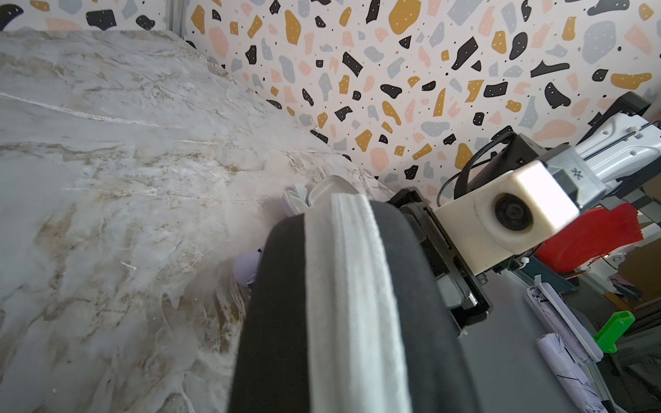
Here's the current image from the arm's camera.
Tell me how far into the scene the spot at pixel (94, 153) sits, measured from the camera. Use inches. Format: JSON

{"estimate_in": 13.7}

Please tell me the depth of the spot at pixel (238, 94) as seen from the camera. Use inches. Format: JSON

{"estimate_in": 24.1}

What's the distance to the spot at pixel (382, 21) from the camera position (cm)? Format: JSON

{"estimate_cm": 56.0}

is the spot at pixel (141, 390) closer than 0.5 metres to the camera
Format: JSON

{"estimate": true}

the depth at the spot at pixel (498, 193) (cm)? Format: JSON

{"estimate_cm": 13.1}

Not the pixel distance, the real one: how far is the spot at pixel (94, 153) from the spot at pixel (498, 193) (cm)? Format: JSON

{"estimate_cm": 45.4}

